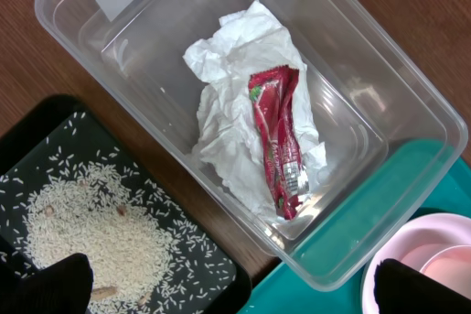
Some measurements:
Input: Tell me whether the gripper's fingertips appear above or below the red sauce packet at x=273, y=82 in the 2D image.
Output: below
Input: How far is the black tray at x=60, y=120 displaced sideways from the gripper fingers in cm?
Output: 18.0 cm left
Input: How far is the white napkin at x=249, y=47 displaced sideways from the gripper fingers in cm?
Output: 1.4 cm right
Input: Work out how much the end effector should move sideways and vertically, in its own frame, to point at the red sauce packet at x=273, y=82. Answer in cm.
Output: 3.6 cm right / 2.1 cm up
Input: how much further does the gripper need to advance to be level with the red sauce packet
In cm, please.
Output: 20.6 cm
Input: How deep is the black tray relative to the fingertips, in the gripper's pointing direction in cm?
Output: 22.4 cm
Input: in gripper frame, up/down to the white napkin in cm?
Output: 4.9 cm up
